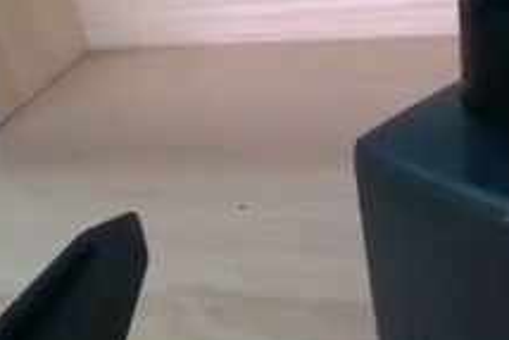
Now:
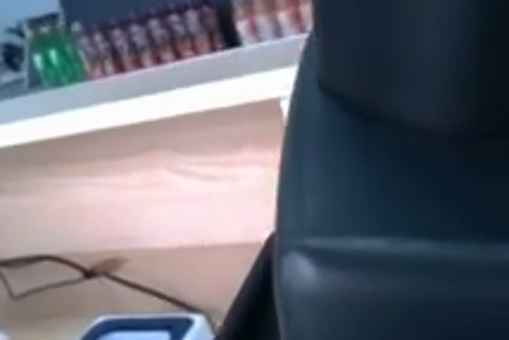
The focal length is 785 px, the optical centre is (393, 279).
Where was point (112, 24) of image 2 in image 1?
out of view
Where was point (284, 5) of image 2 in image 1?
out of view
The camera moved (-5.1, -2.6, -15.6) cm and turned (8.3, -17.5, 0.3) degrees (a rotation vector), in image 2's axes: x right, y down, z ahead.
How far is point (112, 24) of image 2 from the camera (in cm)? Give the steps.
Match in image 1: out of view, so can't triangulate
Depth: about 229.8 cm
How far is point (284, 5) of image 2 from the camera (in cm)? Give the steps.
Match in image 1: out of view, so can't triangulate
Depth: about 219.5 cm
